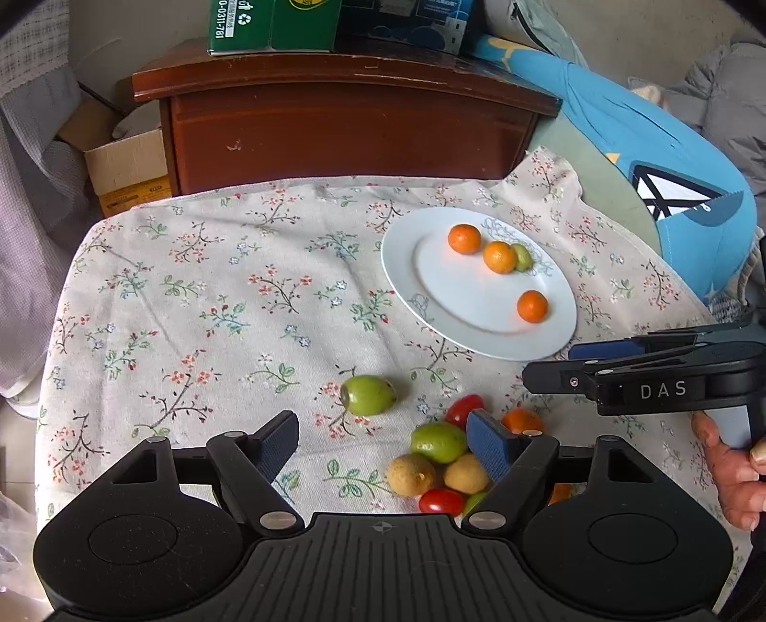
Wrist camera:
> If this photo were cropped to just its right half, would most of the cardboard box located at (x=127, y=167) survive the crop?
no
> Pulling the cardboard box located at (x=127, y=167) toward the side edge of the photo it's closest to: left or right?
left
